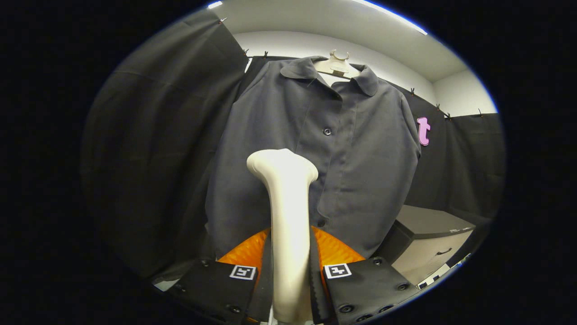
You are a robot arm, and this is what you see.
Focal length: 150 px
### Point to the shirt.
x=356, y=149

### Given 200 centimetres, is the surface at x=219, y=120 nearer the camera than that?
yes

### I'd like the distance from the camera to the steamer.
11.7 centimetres

